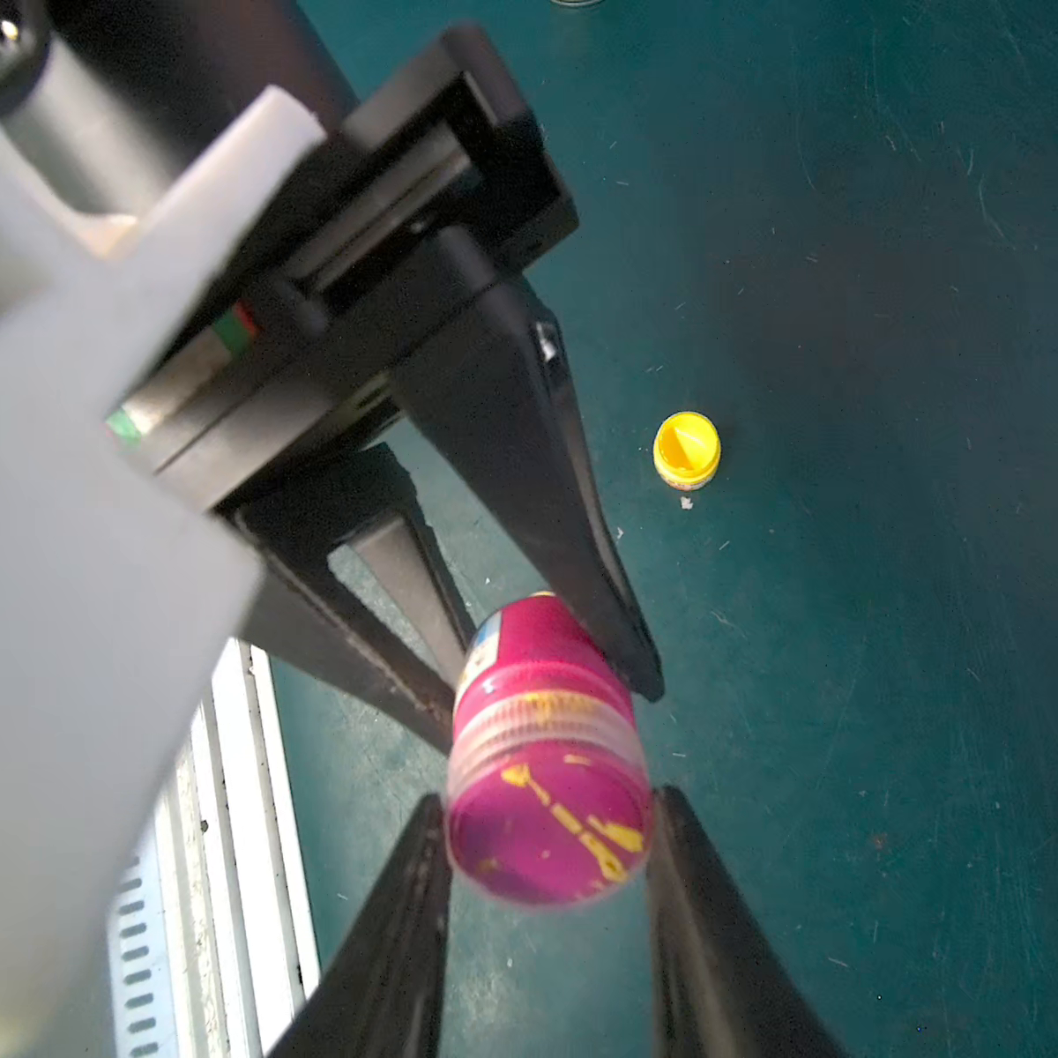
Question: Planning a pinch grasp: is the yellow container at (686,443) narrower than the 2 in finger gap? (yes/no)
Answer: yes

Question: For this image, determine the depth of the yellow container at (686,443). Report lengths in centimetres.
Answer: 30 cm

